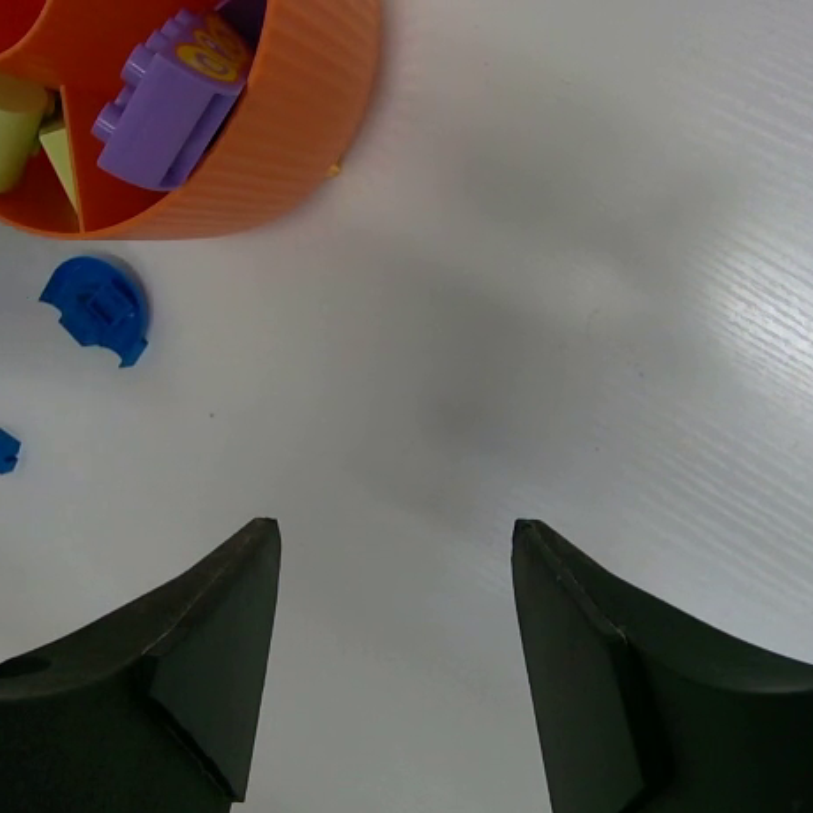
L/R of the blue rounded lego at column 101, row 301 w.r.t. gripper:
left
the purple lego at column 184, row 78 approach-axis distance ahead of gripper:
8.4 centimetres
the round orange tray at column 297, row 115 forward offset from the gripper tips along the gripper's pointing direction:
12.4 centimetres
the round orange tray at column 297, row 115 L/R of the jaws:
left
distance camera to the blue rounded lego at column 101, row 301:
31.6 centimetres
